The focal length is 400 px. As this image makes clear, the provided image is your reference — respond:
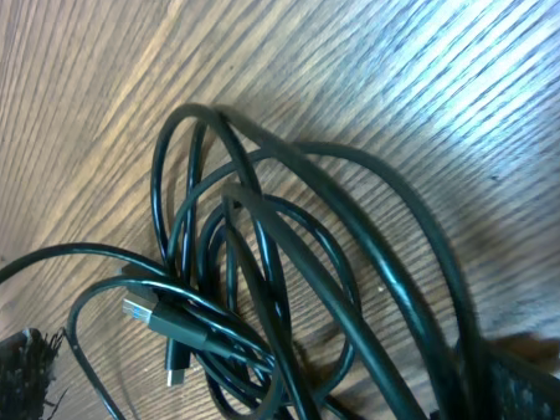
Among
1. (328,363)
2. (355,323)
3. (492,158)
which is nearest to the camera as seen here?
(355,323)

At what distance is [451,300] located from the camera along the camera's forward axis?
13.1cm

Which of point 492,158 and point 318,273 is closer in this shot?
point 318,273

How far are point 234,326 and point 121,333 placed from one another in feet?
0.358

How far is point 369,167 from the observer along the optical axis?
0.136m

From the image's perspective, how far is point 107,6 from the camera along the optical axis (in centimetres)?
18.6

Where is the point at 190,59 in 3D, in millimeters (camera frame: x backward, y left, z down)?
(-167, 38, -64)

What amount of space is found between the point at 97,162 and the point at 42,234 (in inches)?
3.47

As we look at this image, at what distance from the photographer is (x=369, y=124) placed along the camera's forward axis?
0.134 m

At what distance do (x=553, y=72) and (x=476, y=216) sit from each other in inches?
1.68

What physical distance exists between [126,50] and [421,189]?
14.7cm

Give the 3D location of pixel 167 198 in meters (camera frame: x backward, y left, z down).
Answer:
(-0.192, 0.055, -0.006)

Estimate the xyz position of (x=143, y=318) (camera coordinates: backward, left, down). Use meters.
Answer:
(-0.165, 0.057, 0.045)

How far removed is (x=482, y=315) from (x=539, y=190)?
4.2 cm

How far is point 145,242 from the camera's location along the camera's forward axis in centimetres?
20.7

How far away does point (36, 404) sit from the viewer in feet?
0.275

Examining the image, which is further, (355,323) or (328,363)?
(328,363)

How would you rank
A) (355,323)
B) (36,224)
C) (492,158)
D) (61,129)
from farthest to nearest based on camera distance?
(36,224), (61,129), (492,158), (355,323)

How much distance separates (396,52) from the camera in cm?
12.5

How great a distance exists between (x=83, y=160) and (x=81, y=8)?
7.9 cm

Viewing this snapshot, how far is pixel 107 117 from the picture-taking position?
7.98 inches

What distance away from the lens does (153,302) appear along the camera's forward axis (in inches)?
6.58

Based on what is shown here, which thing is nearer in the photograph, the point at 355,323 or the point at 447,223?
the point at 355,323
